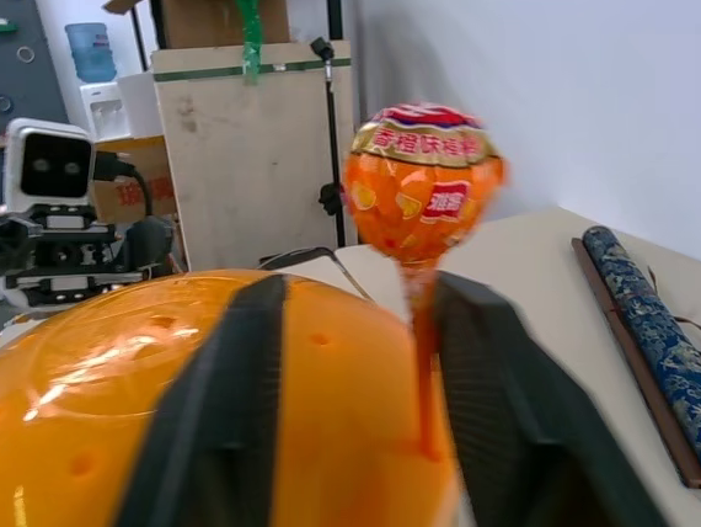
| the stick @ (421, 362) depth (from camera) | 10.5 cm |
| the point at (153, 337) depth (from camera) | 13.3 cm |
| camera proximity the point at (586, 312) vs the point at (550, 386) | the point at (550, 386) |
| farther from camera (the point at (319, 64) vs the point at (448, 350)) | the point at (319, 64) |
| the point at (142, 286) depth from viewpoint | 16.2 cm |
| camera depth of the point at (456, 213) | 9.6 cm |
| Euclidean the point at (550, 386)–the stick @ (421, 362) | 4.0 cm |
